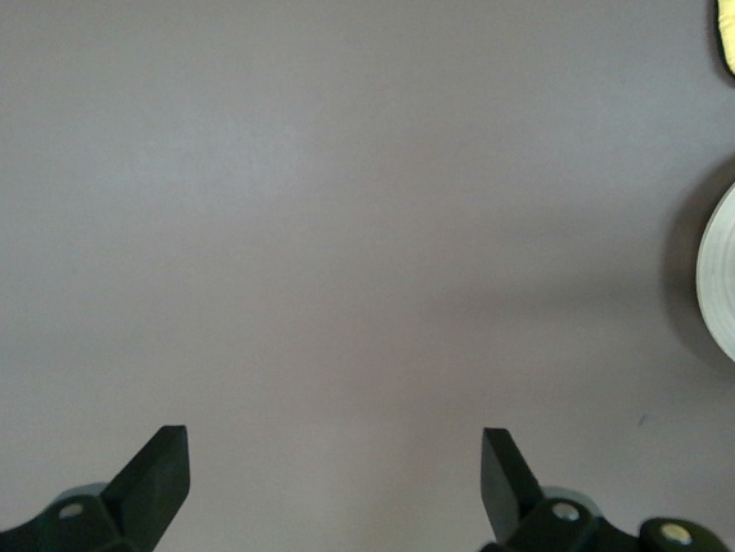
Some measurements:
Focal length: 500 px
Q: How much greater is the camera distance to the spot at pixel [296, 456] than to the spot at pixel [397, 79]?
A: roughly 89 millimeters
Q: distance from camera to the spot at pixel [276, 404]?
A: roughly 652 millimeters
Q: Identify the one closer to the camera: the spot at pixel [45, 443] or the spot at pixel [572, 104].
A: the spot at pixel [572, 104]
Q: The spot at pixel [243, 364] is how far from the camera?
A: roughly 644 millimeters
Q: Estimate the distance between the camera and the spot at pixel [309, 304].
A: roughly 626 millimeters
